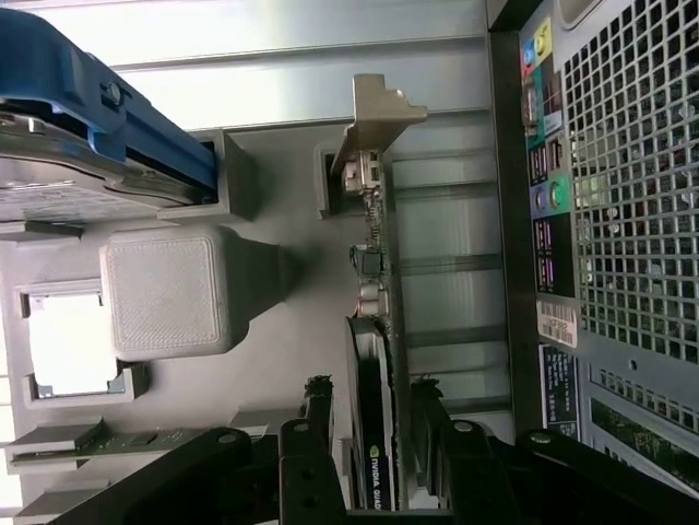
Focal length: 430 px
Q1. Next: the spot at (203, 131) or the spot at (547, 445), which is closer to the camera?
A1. the spot at (547, 445)

